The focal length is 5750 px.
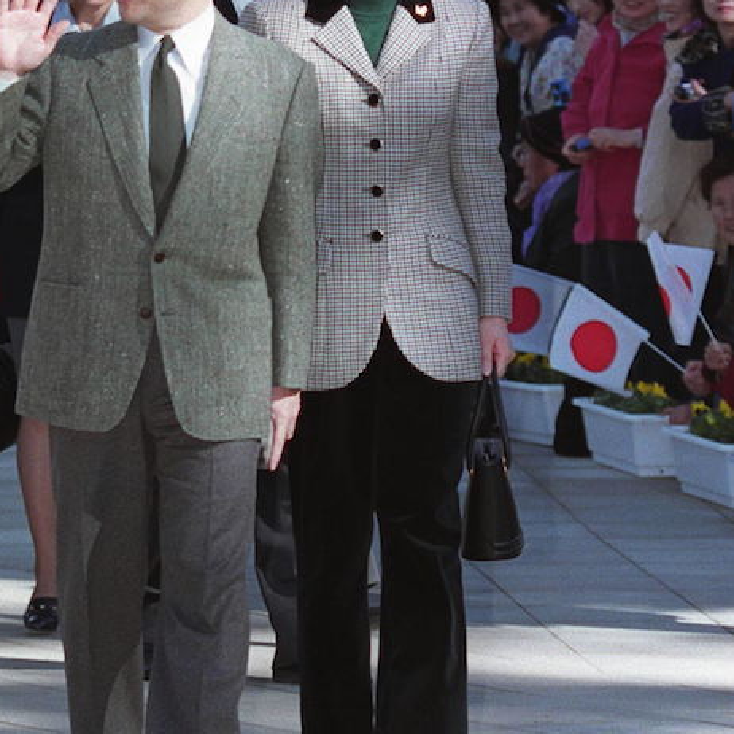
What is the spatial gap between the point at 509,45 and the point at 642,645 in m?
11.4

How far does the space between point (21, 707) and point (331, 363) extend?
2.58 meters

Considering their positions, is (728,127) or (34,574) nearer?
(34,574)

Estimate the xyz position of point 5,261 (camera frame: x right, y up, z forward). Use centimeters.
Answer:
(-99, 29, 1572)

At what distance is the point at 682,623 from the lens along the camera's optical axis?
53.8 feet

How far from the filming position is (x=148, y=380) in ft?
37.0

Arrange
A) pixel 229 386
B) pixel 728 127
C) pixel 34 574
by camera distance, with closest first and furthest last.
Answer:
pixel 229 386
pixel 34 574
pixel 728 127

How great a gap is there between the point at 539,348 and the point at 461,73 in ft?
39.6

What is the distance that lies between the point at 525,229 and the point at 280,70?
15571 mm

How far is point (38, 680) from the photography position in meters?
14.9

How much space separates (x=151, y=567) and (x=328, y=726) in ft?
8.10

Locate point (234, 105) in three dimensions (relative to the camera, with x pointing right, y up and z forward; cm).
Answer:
(-26, 51, 1128)

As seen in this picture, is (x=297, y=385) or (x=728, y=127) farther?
(x=728, y=127)

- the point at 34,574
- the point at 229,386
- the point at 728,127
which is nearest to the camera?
the point at 229,386

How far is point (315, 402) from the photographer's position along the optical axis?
12.0 meters

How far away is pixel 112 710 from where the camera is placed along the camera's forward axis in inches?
455

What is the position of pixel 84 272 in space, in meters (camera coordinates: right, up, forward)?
(-0.55, 0.18, 11.24)

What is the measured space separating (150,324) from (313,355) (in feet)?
2.43

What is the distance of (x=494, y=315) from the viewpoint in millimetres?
12044

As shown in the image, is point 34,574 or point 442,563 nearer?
point 442,563

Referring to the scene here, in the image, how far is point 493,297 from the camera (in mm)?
12059

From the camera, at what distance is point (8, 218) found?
15.7 m

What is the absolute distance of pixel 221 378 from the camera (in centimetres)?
1122
